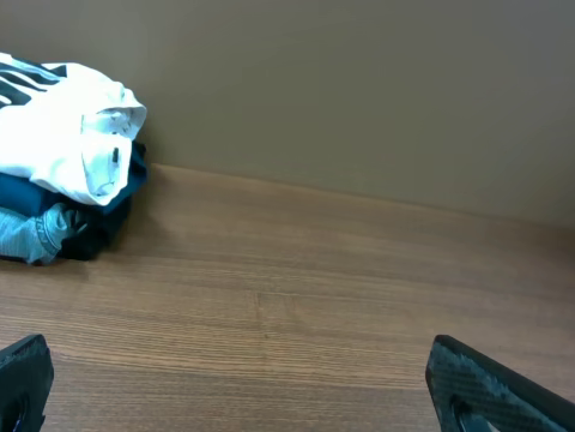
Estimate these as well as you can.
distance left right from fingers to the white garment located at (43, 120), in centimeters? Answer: Seen from the wrist camera, the white garment located at (43, 120) is offset from the fingertips by 18.4cm left.
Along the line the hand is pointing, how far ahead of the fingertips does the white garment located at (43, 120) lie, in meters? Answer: Only counting the approach direction, the white garment located at (43, 120) is forward of the fingertip plane by 0.290m.
